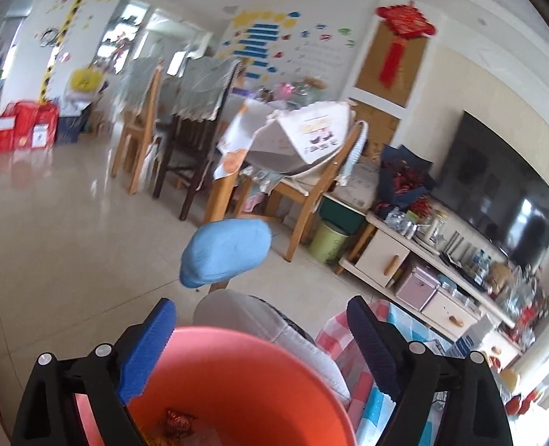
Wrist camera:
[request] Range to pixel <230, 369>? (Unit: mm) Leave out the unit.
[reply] 188
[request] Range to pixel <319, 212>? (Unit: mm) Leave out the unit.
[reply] 1588
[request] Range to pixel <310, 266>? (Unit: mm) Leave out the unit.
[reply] 1471
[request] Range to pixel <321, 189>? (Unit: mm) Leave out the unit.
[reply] 1256
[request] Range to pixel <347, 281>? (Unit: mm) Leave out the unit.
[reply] 1480
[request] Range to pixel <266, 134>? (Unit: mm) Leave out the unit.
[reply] 1097
